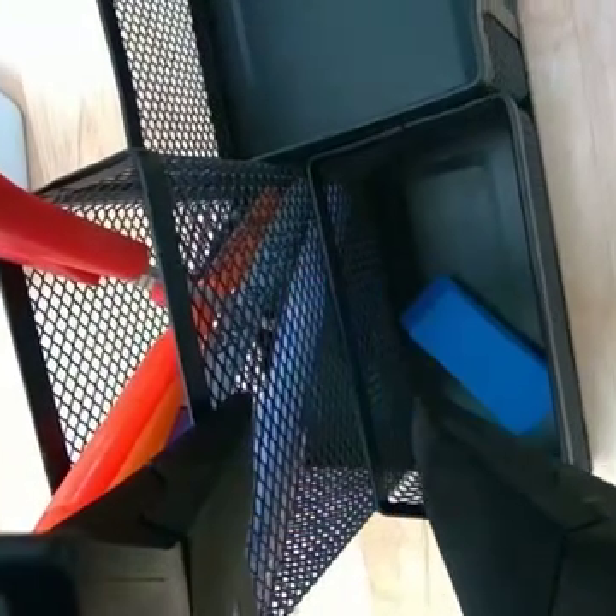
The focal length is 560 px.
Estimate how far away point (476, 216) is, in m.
0.160
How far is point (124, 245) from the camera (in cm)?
11.2
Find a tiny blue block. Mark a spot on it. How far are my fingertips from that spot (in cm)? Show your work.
Where the fingertips would meet: pixel (328, 411), depth ~ 11.0 cm
Tiny blue block: pixel (486, 358), depth ~ 15.9 cm
Forward = object depth - fingertip depth = 15.9 - 11.0 = 4.9 cm
Right of the fingertips ~ 5.0 cm
Down from the fingertips ~ -0.6 cm
Straight-line distance = sqrt(forward**2 + right**2 + down**2) = sqrt(4.9**2 + 5.0**2 + (-0.6)**2) = 7.0 cm
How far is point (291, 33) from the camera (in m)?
0.184
